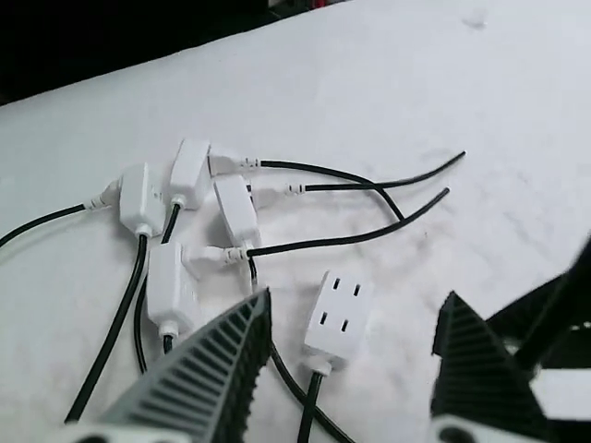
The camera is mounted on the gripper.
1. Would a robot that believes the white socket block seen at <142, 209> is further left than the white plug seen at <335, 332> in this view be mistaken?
No
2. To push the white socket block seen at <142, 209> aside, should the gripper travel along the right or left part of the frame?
Left
